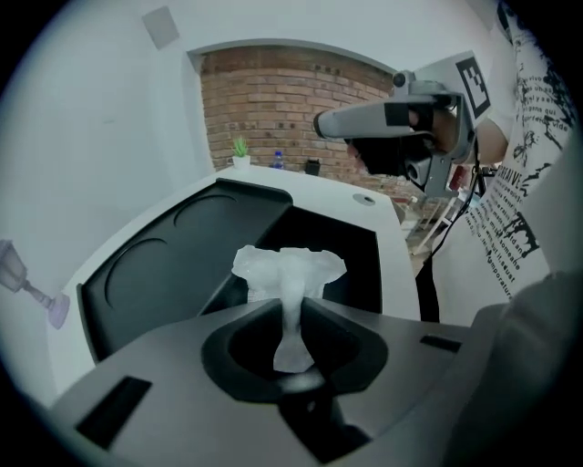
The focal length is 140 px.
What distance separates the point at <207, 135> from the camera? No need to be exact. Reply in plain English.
Somewhere near 82 cm.
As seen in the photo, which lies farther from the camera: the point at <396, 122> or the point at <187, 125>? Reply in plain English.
That's the point at <187, 125>.
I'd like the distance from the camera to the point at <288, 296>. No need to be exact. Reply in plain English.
Close to 10 cm.
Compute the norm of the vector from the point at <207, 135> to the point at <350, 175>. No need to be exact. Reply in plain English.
About 129 cm, straight-line.
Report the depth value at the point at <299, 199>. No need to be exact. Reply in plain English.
It's roughly 38 cm from the lens.
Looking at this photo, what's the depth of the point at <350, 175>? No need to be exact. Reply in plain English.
About 123 cm.
